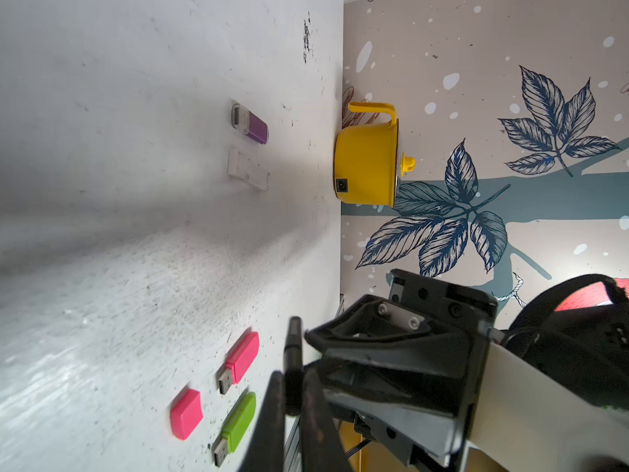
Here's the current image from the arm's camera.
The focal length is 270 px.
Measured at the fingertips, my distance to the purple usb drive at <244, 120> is 17.3 centimetres.
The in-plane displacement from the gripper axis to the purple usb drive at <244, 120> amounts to 3.6 centimetres left and 6.7 centimetres up.
